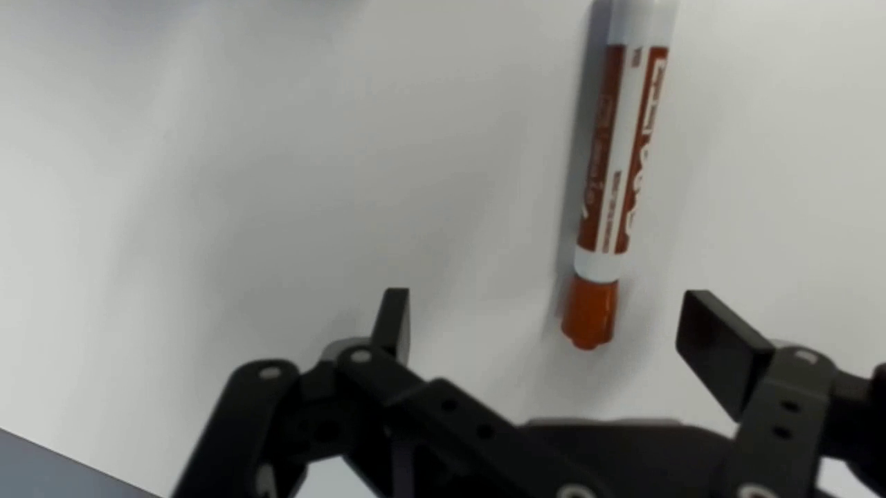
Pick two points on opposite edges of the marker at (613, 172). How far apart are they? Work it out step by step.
True size ≈ 1.7 cm
Edges: (587, 168), (641, 177)
Size in the image = sqrt((641 - 587)^2 + (177 - 168)^2) = 55 px
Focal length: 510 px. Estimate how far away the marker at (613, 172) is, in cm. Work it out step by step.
Distance from the camera = focal length * true size / size in the image = 510 * 1.7 / 55 = 15.8 cm
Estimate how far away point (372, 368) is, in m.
0.111
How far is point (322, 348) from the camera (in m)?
0.204
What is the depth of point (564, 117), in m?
0.166
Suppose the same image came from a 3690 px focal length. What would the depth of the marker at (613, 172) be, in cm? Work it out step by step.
Distance from the camera = focal length * true size / size in the image = 3690 * 1.7 / 55 = 114.1 cm
